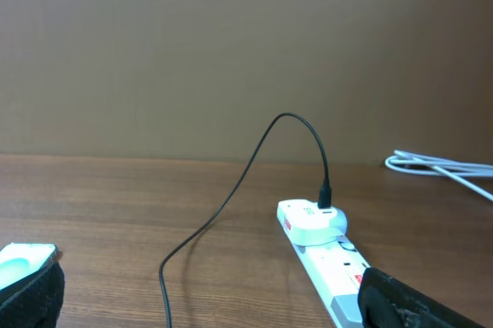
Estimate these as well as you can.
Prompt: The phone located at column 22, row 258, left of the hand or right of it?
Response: Left.

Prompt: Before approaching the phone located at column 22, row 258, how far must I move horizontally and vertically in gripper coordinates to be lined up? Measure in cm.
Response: Left 22.4 cm / down 17.3 cm.

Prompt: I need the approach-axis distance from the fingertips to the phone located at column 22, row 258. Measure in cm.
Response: Approximately 20.9 cm.

